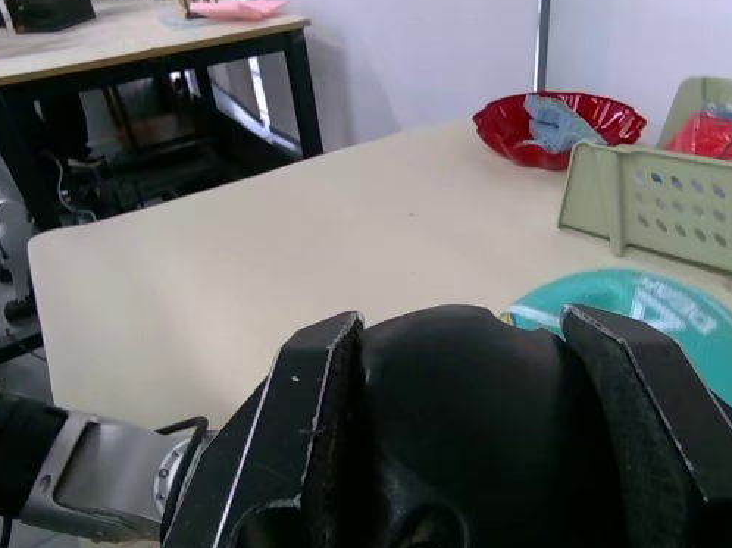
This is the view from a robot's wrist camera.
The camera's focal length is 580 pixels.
- Camera distance of the surface at <503, 347>? No need to be exact.
- 8 centimetres
- what is distance of the surface at <24, 517> to the camera
No need to be exact.
- 30 centimetres
- Depth to the surface at <431, 466>, please. No need to be exact.
- 7 centimetres
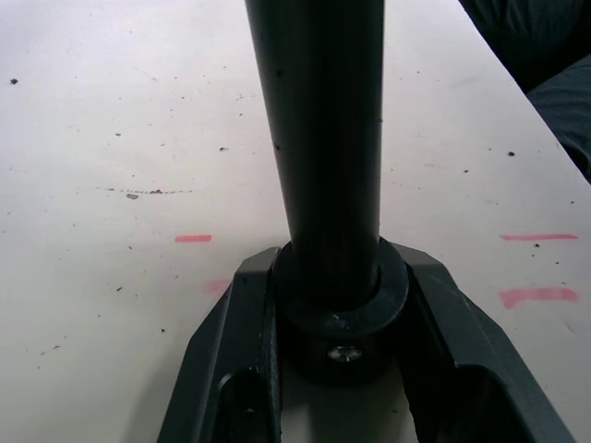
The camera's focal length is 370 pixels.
- Camera distance of the surface at <191, 153>? No need to be exact.
- 14 centimetres
- what is distance of the surface at <339, 218> to the camera
No need to be exact.
- 6 centimetres
- Depth to the surface at <492, 337>, please. No need to be exact.
- 6 centimetres
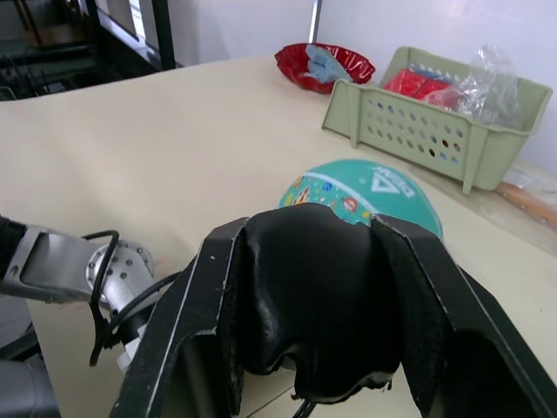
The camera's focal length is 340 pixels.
- Camera distance of the surface at <409, 263>? No need to be exact.
- 7 centimetres
- what is distance of the surface at <233, 265> to the camera
No need to be exact.
- 7 centimetres
- Depth to the surface at <422, 237>, please. No need to be exact.
- 7 centimetres
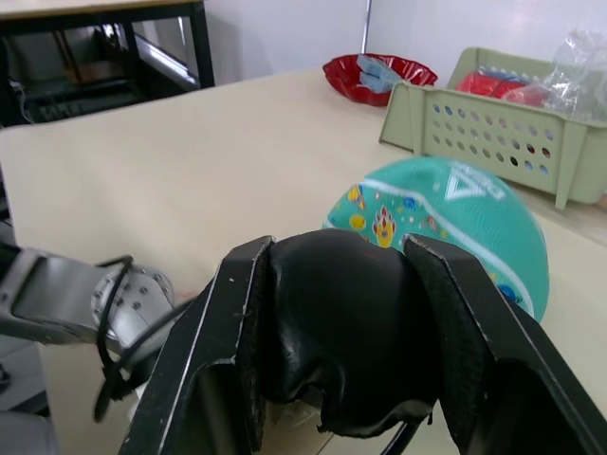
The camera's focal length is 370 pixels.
- Camera distance of the surface at <302, 245>? No need to be exact.
- 8 centimetres
- what is distance of the surface at <64, 409> to the camera
No need to be exact.
- 29 centimetres
- Depth to the surface at <586, 159>, please. No need to be exact.
- 42 centimetres
